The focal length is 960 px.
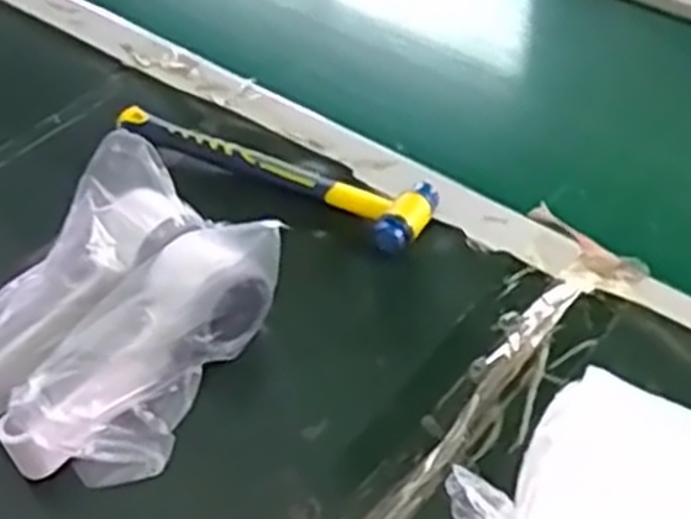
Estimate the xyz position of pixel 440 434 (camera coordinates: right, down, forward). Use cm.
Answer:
(5.3, 9.7, 53.0)

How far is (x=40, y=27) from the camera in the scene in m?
0.852

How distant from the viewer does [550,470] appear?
17.27 inches

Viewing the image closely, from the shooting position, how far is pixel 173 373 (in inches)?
21.40

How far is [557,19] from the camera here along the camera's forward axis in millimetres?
1157

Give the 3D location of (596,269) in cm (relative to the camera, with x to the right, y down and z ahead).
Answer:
(16.1, 0.7, 60.8)

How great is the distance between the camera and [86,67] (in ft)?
2.618

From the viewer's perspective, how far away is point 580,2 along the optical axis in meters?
1.118

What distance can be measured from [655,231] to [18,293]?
791 millimetres

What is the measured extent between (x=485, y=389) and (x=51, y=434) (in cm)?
23.6

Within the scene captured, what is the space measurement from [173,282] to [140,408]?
0.235 feet

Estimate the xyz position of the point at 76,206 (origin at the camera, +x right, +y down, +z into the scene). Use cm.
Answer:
(-15.8, -3.1, 57.1)

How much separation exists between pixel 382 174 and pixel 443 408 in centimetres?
20.7

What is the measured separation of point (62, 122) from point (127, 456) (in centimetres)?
32.3

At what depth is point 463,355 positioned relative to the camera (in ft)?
1.859

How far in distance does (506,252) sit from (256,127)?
0.728ft

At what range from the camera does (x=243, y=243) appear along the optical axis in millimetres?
523

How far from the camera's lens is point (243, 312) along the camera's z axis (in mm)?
565
